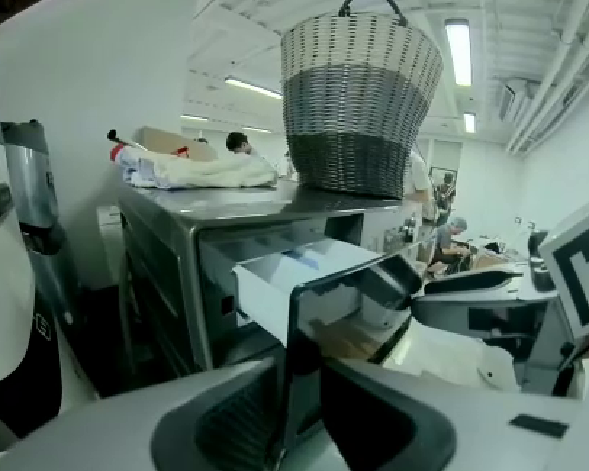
* **relative depth point (106, 287) wrt point (409, 154):** 63.8 centimeters
* **nearer item, point (112, 270) vs point (106, 167):** point (112, 270)
* **point (456, 90) camera distance:** 237.9 centimeters
* **measured depth of point (476, 116):** 274.4 centimeters
